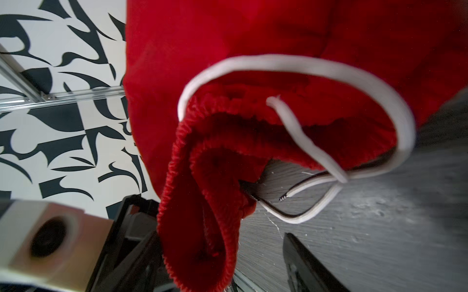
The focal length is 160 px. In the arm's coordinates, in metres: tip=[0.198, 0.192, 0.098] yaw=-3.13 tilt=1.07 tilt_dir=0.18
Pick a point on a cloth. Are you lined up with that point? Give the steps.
Cloth: pixel (402, 40)
Where the gripper would land, going straight down: (315, 184)
Gap right in the image ≈ 0.009 m
Gap up in the image ≈ 0.090 m
Image right, in the arm's axes = (cos(yaw), sin(yaw)) = (cos(-3.13), sin(-3.13)) = (-1.000, -0.012)
Image up, in the arm's axes = (-sin(yaw), cos(yaw)) = (0.012, -1.000)
Move = gap right × image right + gap up × image up = 0.009 × (-1.000, -0.012) + 0.090 × (0.012, -1.000) = (-0.008, -0.090) m
Target = tip + move = (0.198, 0.192) + (-0.008, -0.090) = (0.190, 0.102) m
Distance to move = √((-0.008)² + (-0.090)²) = 0.090 m
Lined up (within 0.02 m)? 0.090 ≥ 0.02, so no
